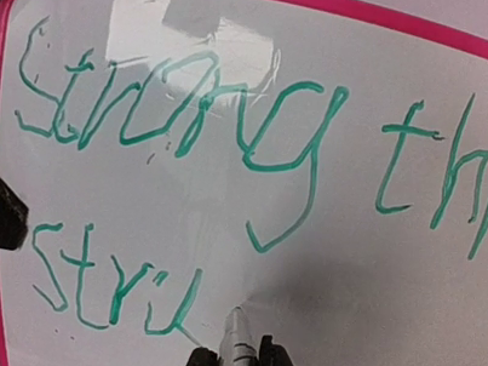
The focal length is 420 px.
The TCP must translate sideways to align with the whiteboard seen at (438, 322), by 3.0 inches to the right.
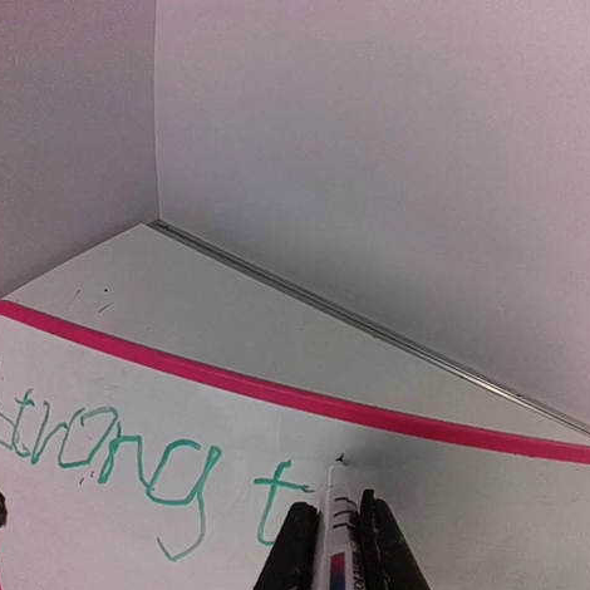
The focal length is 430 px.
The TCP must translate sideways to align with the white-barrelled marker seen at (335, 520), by 0.1 inches to the left.
